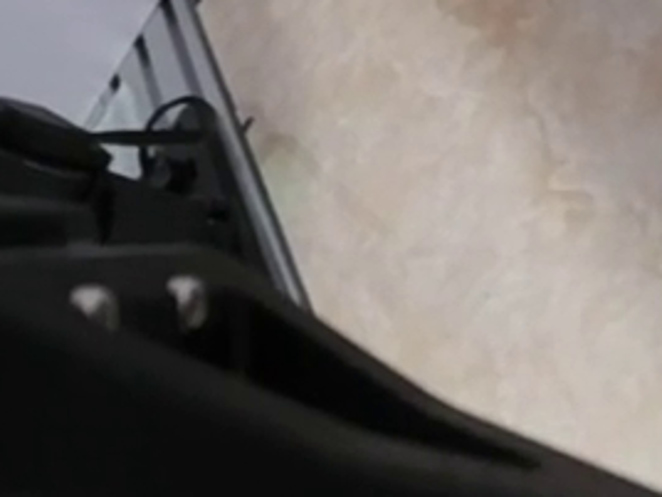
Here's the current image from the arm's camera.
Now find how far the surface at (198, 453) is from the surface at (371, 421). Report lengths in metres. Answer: 0.034 metres
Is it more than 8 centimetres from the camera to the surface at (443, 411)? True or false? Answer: true
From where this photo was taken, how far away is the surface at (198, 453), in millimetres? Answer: 115 millimetres
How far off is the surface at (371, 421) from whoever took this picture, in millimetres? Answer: 144 millimetres
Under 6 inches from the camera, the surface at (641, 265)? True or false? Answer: false
